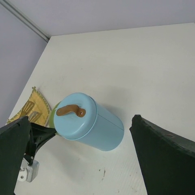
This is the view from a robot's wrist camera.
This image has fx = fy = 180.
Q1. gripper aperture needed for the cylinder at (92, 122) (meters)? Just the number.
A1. 0.094

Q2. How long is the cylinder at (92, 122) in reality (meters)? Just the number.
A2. 0.187

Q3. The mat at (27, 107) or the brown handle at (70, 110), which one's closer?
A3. brown handle

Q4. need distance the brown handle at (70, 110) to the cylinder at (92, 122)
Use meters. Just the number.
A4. 0.050

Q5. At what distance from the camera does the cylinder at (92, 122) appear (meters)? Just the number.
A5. 0.360

